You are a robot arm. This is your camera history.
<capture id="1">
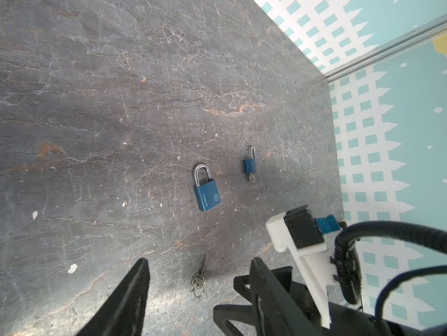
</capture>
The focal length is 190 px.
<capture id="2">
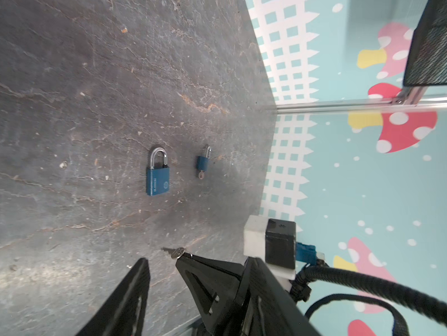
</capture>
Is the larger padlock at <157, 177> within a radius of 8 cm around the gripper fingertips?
no
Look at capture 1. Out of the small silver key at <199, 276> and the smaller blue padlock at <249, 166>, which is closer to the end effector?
small silver key
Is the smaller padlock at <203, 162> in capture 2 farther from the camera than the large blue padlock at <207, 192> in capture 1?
yes
